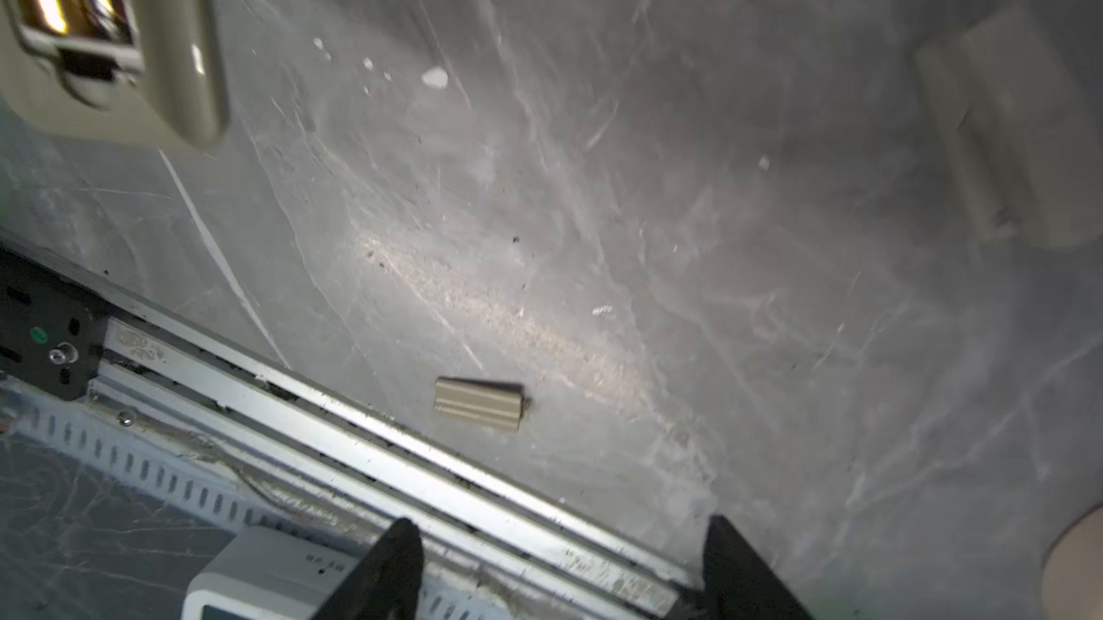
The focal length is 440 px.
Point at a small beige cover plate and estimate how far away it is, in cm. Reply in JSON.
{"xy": [478, 404], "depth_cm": 27.2}
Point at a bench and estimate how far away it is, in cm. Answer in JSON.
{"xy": [648, 250], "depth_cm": 24.5}
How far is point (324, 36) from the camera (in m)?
0.227
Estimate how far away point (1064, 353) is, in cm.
24.7
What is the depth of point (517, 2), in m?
0.218
